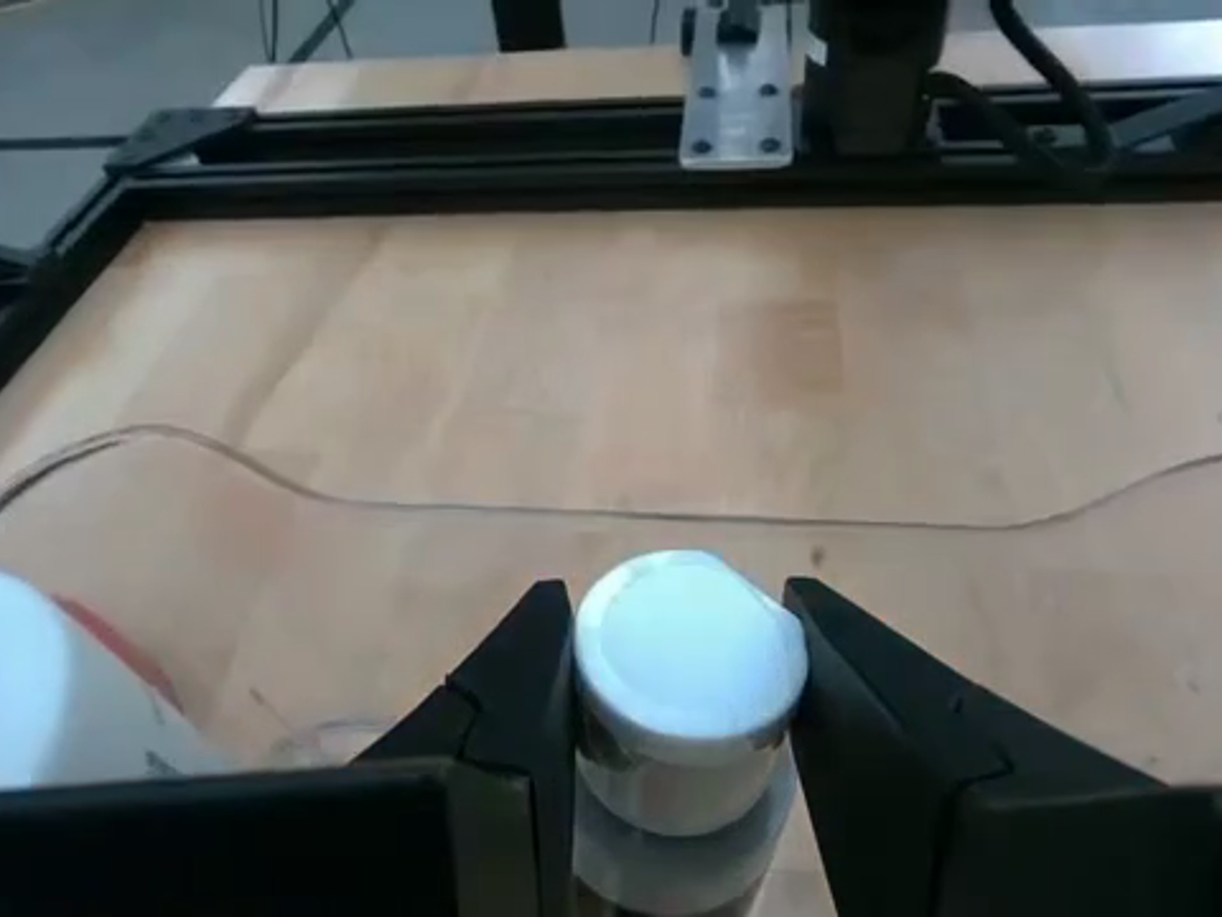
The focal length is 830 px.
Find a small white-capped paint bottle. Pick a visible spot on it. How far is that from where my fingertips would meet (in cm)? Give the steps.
Where the fingertips would meet: at (683, 611), depth ≈ 11.0 cm
Small white-capped paint bottle: at (688, 640), depth ≈ 9.2 cm
Forward = object depth - fingertip depth = 9.2 - 11.0 = -1.8 cm
Right of the fingertips ≈ -0.1 cm
Down from the fingertips ≈ 0.0 cm
Distance = sqrt(forward^2 + right^2 + down^2) = sqrt((-1.8)^2 + (-0.1)^2 + 0.0^2) = 1.8 cm
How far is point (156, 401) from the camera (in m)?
0.33
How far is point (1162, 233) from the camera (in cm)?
32.8
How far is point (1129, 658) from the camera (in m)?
0.22
